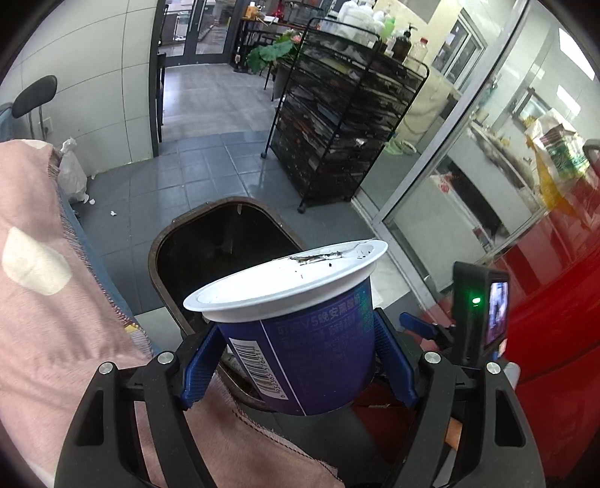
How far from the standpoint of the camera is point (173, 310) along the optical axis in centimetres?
23.5

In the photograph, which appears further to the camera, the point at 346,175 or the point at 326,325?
the point at 346,175

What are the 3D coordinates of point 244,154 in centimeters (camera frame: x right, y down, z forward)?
(-35.0, -58.4, 125.9)

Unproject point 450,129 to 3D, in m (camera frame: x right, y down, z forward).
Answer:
(0.586, -0.484, 0.679)

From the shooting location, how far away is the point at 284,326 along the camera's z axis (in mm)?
70

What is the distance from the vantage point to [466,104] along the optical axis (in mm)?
566

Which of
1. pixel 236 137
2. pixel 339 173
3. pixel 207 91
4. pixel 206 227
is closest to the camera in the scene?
pixel 206 227

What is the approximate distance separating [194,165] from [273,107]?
1.419 m

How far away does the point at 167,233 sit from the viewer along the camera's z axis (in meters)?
0.286

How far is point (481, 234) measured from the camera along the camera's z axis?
0.766m

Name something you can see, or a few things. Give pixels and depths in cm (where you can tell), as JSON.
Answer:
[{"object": "blue yogurt cup", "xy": [304, 338], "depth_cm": 7.2}, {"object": "pink cloth", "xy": [45, 263]}, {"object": "brown trash bin", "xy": [165, 240], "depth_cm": 28.4}, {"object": "black wire rack", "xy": [338, 124]}]

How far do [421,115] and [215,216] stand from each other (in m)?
2.309

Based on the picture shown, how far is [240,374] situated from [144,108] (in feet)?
4.000

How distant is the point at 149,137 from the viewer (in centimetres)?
92.6

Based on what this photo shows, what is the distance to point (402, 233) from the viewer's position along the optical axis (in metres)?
1.142

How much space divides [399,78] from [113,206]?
1.363m

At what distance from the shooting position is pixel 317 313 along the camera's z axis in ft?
0.234

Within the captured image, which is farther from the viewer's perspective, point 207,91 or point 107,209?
point 207,91
